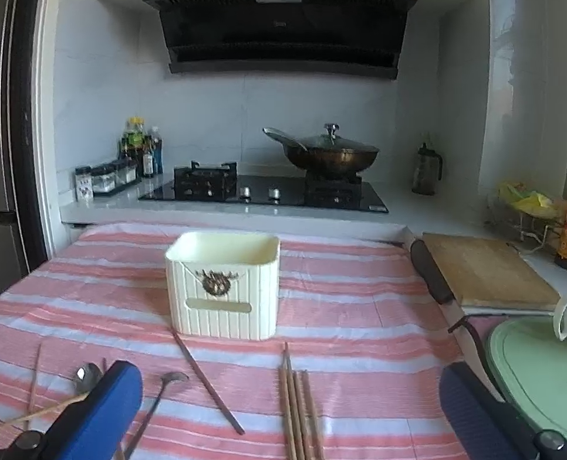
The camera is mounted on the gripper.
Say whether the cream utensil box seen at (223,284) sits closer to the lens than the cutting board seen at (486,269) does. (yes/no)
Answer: Yes.
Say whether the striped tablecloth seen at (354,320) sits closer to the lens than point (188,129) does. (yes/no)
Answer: Yes.
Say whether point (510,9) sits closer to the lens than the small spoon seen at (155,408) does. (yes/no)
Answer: No.
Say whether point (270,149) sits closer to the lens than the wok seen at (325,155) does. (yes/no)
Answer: No.
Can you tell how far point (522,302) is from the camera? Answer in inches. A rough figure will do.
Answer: 19 in, roughly.
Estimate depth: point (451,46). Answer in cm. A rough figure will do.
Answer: 111 cm.
